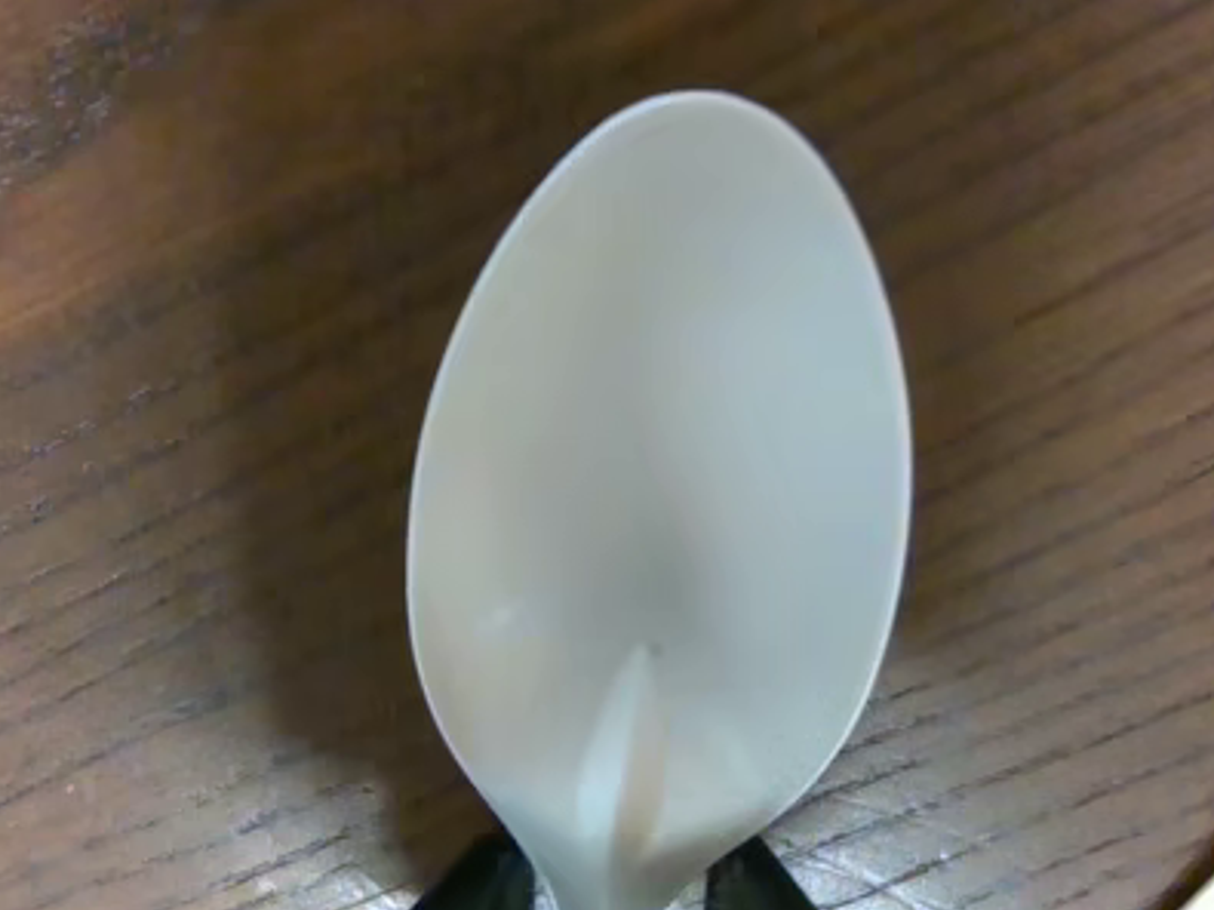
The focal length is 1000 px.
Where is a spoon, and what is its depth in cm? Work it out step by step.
Position in the image: (659, 493)
Endpoints: (410, 597), (895, 597)
Size in the image = 895 - 410 = 485 px
Actual size ≈ 4.1 cm
Depth = focal length * actual size / size in the image = 1000 * 4.1 / 485 = 8.5 cm
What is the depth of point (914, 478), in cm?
8.3
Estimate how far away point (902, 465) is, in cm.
8.0
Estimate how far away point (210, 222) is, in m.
0.079
